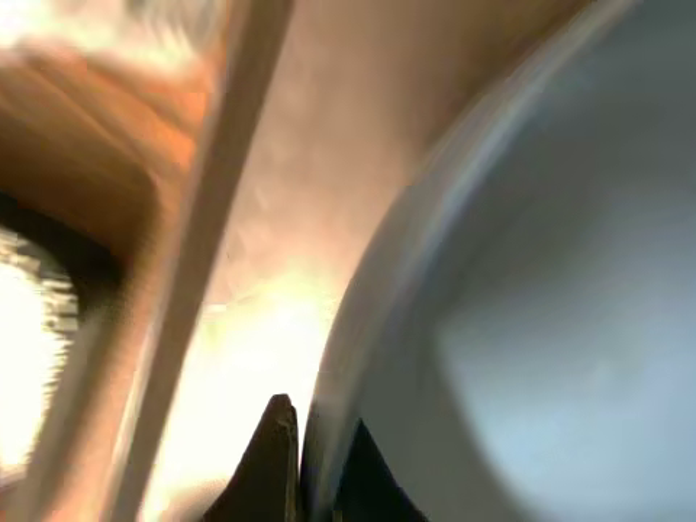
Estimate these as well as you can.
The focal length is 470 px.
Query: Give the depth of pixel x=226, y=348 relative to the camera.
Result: ~7.2 in
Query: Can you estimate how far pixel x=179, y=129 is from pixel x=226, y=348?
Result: ~3.4 in
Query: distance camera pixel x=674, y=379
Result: ~5.3 in
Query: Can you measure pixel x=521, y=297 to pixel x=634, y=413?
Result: ~2.0 in
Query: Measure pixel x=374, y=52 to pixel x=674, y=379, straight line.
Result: ~5.2 in
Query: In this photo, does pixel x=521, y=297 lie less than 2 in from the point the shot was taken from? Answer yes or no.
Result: No
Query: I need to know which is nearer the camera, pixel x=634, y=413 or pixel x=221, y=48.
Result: Pixel x=634, y=413
